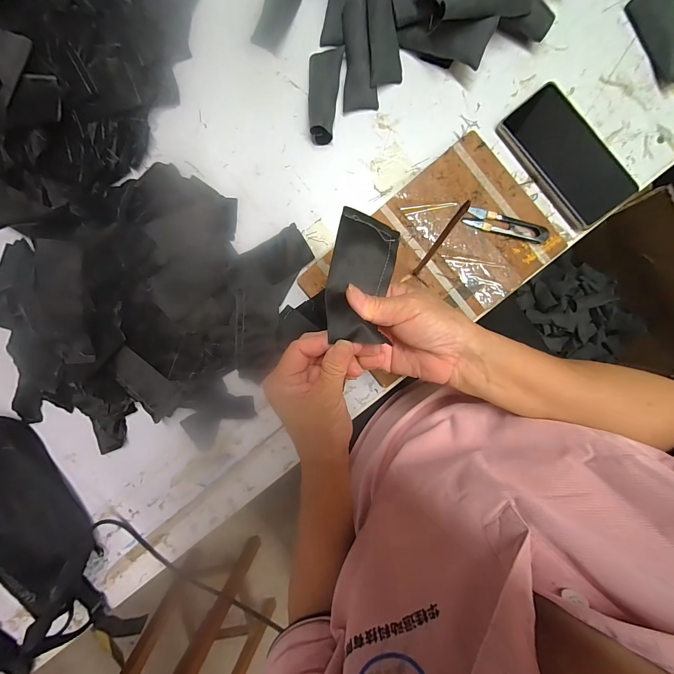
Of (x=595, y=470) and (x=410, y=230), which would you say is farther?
(x=410, y=230)

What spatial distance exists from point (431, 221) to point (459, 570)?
344 mm

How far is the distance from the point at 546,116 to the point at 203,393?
1.741 feet

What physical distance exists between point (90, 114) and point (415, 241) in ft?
1.374

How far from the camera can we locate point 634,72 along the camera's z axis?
1.186 ft

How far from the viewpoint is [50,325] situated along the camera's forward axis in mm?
397

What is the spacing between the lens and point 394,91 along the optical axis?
39.1cm

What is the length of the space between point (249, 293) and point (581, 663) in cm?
40.3

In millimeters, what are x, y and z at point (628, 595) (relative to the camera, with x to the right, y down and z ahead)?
(140, 124, 154)

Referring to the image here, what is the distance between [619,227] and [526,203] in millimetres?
559

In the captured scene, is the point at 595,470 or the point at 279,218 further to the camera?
the point at 279,218

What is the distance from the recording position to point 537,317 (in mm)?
835

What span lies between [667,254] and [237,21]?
87.4cm

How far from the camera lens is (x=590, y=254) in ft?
2.747

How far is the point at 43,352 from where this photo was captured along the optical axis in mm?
417

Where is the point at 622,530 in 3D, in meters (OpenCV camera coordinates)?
(0.160, 0.108, 0.180)

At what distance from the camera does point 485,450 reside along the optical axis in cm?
27.6

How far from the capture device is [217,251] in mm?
400

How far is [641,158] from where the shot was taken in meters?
0.366

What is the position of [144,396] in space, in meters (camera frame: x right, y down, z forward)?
(-0.243, 0.075, 0.406)
